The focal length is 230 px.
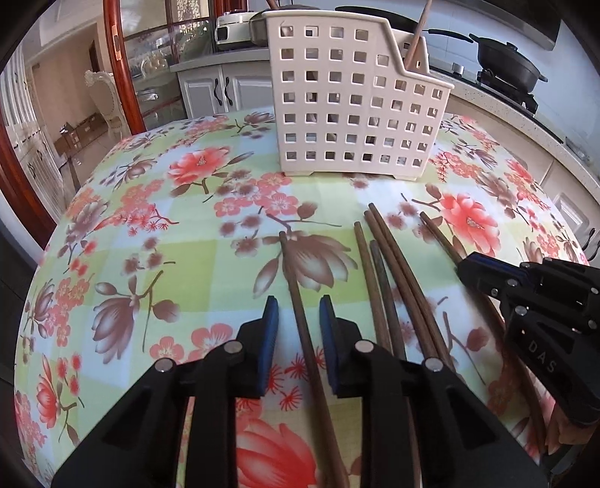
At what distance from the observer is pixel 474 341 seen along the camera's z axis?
111 millimetres

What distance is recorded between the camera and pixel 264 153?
23.9 centimetres

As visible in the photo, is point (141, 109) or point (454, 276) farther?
point (141, 109)

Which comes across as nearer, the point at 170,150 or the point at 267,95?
the point at 170,150

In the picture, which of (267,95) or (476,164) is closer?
(476,164)

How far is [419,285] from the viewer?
0.445 ft

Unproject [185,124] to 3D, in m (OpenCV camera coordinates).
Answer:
(-0.196, -0.210, 0.325)

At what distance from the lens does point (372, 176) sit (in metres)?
0.212

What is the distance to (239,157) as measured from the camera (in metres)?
0.236

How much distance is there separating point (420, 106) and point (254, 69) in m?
0.730

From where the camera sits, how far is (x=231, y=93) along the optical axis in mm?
745

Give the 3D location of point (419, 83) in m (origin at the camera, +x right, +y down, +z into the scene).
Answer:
(0.093, -0.125, 0.127)

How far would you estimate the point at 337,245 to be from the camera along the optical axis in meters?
0.160

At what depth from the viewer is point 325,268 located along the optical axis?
0.149 metres

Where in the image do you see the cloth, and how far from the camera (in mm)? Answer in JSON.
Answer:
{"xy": [150, 244], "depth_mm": 164}

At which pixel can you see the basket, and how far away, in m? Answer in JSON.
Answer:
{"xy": [356, 101], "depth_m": 0.150}

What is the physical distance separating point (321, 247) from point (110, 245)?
7.63 inches

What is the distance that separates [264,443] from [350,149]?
217mm

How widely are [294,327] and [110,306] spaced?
140 mm
